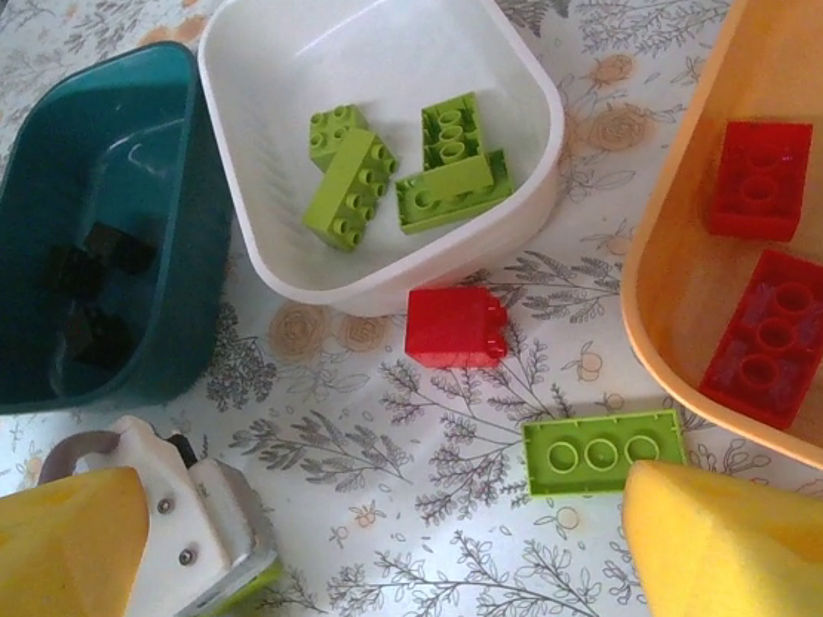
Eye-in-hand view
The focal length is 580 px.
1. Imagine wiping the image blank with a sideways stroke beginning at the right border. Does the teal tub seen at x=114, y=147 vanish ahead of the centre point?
no
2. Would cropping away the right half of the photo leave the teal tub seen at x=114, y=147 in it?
yes
